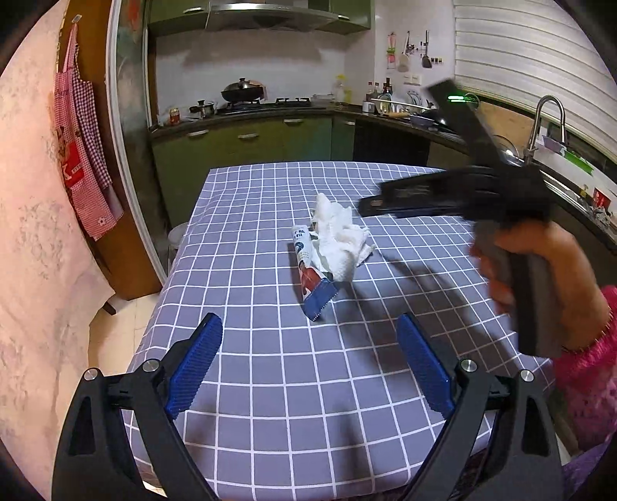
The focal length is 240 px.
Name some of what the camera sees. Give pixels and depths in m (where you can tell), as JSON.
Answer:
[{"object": "floor", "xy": [127, 320], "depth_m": 0.966}, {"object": "sink tap", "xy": [536, 123]}, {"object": "blue checked tablecloth", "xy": [270, 385], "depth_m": 0.159}, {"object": "crumpled white paper towel", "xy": [339, 239], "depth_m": 0.260}]

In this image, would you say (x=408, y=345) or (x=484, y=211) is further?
(x=484, y=211)

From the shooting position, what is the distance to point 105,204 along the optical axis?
2.331 feet

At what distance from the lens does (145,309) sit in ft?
3.41

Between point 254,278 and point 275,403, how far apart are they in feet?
0.45

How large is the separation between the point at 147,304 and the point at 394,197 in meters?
1.34

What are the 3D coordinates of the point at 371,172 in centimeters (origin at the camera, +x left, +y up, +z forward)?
(-14.8, 18.3, 49.9)

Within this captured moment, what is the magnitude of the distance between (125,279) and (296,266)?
1206mm

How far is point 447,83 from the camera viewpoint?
0.12m

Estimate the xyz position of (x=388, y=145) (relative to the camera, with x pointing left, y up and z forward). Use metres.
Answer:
(-0.464, 0.608, 1.166)

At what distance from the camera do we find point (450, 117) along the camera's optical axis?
4.83 inches

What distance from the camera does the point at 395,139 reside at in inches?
43.64

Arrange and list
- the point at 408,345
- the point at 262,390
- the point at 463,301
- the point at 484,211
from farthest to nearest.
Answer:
the point at 463,301
the point at 262,390
the point at 484,211
the point at 408,345

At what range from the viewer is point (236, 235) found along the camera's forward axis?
317 mm

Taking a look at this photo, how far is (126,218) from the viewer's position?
0.83m

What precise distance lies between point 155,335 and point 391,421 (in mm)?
218

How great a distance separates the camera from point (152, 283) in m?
1.08

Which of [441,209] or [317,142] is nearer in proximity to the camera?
[441,209]
